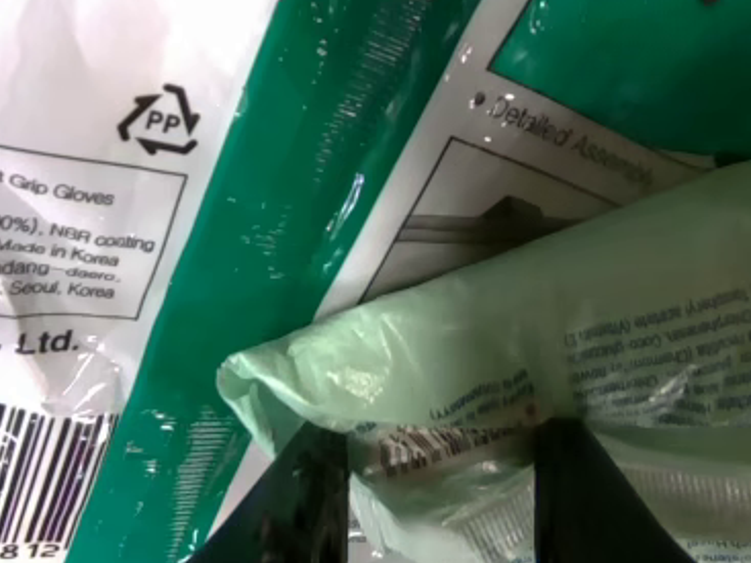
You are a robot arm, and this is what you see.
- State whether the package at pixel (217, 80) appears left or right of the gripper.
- left
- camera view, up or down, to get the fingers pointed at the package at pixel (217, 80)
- up
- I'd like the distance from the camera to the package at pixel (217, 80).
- roughly 6.7cm
